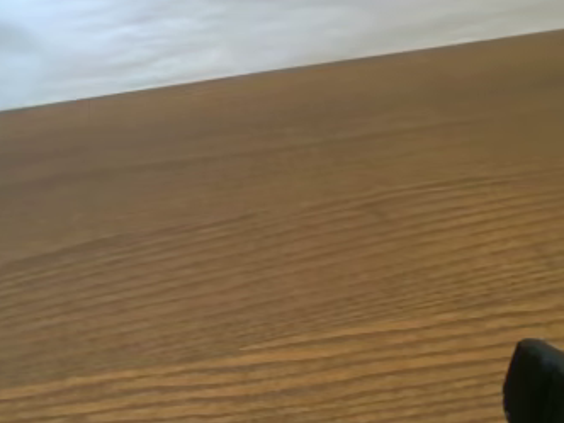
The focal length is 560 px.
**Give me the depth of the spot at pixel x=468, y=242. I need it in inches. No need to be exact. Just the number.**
15

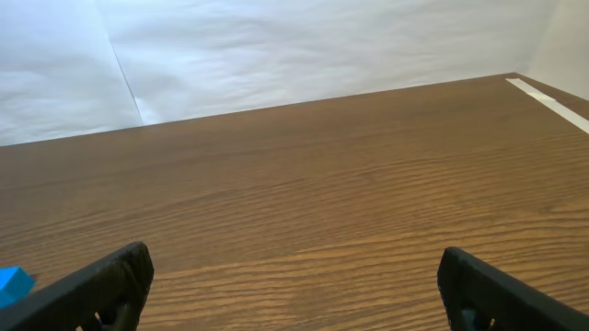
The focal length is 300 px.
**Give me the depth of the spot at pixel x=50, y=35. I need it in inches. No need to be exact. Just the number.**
20

